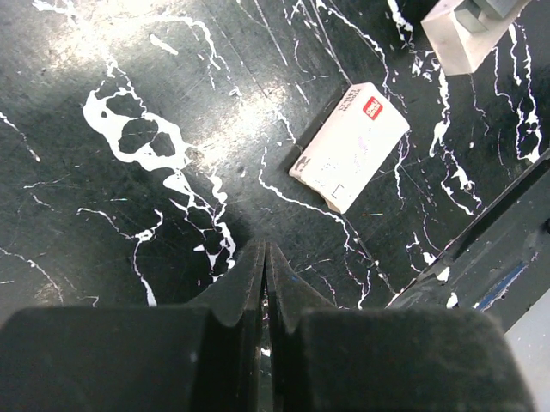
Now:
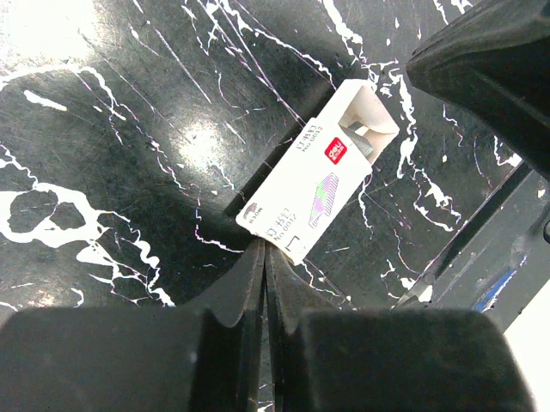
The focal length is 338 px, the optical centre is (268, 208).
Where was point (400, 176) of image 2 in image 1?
[431, 155]
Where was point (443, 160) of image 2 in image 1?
[470, 147]
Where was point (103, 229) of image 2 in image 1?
[188, 161]
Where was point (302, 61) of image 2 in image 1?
[362, 40]
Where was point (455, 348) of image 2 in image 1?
on the gripper
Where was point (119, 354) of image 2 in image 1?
on the gripper
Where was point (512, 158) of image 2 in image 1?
[531, 154]
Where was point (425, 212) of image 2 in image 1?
[450, 192]
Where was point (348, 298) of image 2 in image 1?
[376, 262]
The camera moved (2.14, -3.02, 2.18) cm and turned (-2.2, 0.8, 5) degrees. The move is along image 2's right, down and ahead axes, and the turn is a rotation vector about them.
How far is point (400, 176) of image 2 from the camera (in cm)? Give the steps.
Same point in image 1: (431, 155)
Lens distortion: small
Corrected for the turn = (431, 155) rotated by (2.2, -0.8, -5) degrees = (421, 128)
Shift in y = 128 - 176 = -48 px
Pixels from centre = 128 - 208 = -80 px
Depth = (focal length * move down - pixels from centre * move ahead) / shift = (338 * (-3.02) - (-80) * 2.18) / (-48) = (-1020.76 - (-174.4)) / (-48) = -846.36 / (-48) = 17.6 cm
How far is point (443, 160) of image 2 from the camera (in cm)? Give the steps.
Same point in image 1: (470, 147)
Lens distortion: small
Corrected for the turn = (470, 147) rotated by (2.2, -0.8, -5) degrees = (459, 117)
Shift in y = 117 - 160 = -43 px
Pixels from centre = 117 - 208 = -91 px
Depth = (focal length * move down - pixels from centre * move ahead) / shift = (338 * (-3.02) - (-91) * 2.18) / (-43) = (-1020.76 - (-198.38)) / (-43) = -822.38 / (-43) = 19.1 cm
